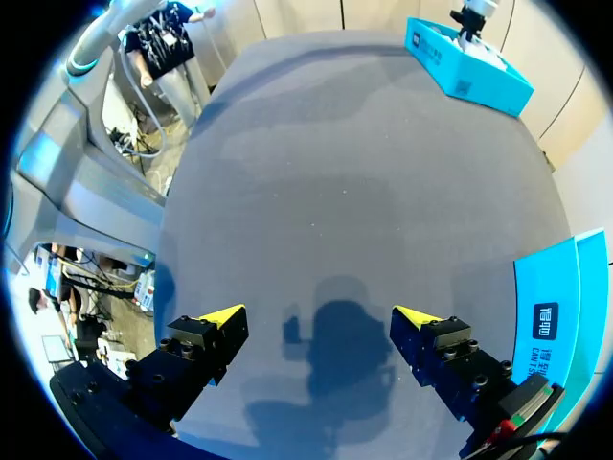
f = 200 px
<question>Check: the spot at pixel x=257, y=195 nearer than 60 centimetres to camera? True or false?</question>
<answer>true</answer>
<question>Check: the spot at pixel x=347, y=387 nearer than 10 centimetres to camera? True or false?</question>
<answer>false</answer>
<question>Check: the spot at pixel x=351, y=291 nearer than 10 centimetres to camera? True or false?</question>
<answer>false</answer>
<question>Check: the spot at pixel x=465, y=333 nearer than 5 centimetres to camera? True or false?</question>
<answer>false</answer>
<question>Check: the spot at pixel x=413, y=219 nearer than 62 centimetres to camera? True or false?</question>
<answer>true</answer>
